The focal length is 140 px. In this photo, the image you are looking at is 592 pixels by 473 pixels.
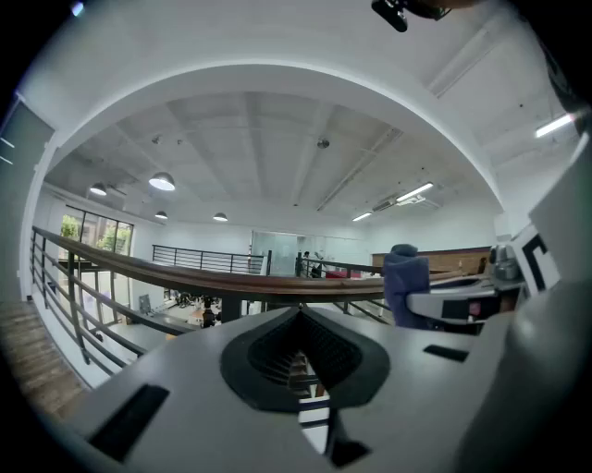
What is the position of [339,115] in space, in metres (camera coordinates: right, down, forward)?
(0.767, -2.353, 2.089)

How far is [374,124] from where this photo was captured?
2094 millimetres

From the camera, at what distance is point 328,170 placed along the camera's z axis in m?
3.974

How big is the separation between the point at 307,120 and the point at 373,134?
140.2 cm

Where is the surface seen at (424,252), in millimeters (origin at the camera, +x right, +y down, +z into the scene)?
(4478, 502, 4000)

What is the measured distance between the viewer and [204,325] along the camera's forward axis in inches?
187.05

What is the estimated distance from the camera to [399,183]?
3654 mm

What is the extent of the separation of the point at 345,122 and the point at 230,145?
9.143 feet

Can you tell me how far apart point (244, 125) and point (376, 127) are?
2740 mm

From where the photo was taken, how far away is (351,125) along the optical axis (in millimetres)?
2265

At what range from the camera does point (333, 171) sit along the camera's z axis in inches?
157.59

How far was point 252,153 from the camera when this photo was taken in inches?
133.12

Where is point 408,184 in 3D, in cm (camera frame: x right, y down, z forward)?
(344.6, -171.2, 357.2)

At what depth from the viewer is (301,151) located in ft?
10.862

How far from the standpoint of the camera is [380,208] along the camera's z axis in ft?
14.298

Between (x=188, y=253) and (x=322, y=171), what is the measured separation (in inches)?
282.25
